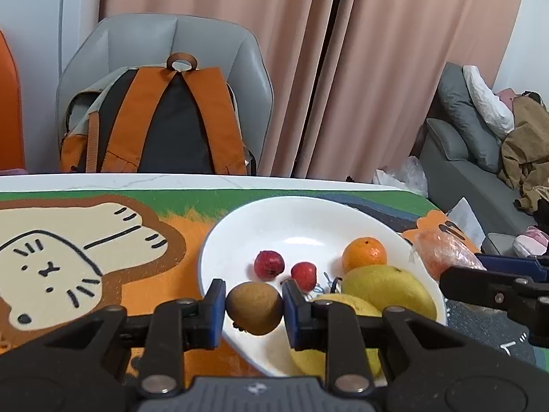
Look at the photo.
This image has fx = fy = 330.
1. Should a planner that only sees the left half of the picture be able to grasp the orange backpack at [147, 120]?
yes
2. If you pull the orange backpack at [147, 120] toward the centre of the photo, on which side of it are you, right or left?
right
